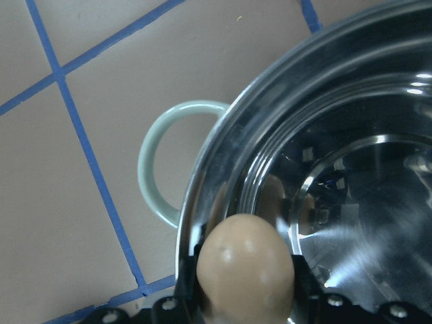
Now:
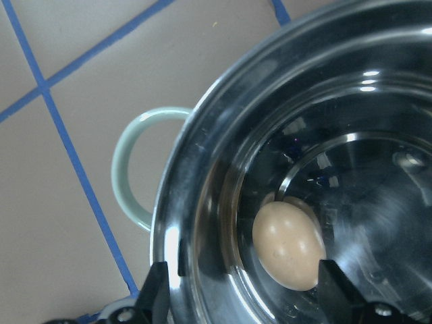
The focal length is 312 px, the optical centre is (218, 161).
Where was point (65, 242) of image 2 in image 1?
[73, 232]
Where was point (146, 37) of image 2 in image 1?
[167, 28]
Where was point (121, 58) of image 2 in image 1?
[141, 48]
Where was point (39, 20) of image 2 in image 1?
[57, 5]
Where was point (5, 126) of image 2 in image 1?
[17, 111]
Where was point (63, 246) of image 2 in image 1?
[71, 235]
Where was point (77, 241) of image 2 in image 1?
[85, 232]
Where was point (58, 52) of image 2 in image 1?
[75, 39]
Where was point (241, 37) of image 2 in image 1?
[265, 32]
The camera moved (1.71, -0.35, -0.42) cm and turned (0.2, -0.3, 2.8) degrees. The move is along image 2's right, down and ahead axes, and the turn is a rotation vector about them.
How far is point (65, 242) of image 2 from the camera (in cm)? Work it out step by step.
Same point in image 1: (73, 232)
Lens distortion: small
Corrected for the turn = (73, 232) rotated by (-0.2, 0.3, -2.8) degrees = (79, 240)
Parallax in x = 79 − 65 = 14 px
Pixels from centre = 79 − 218 = -139 px
Depth = (focal length × move right − pixels from centre × move ahead) ÷ parallax = (312 × 1.71 − (-139) × (-0.42)) ÷ 14 = (533.52 − 58.38) ÷ 14 = 475.14 ÷ 14 = 33.9 cm
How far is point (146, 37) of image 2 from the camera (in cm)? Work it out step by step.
Same point in image 1: (167, 28)
Lens distortion: small
Corrected for the turn = (167, 28) rotated by (-0.2, 0.3, -2.8) degrees = (162, 32)
Parallax in x = 162 − 146 = 16 px
Pixels from centre = 162 − 218 = -56 px
Depth = (focal length × move right − pixels from centre × move ahead) ÷ parallax = (312 × 1.71 − (-56) × (-0.42)) ÷ 16 = (533.52 − 23.52) ÷ 16 = 510 ÷ 16 = 31.9 cm
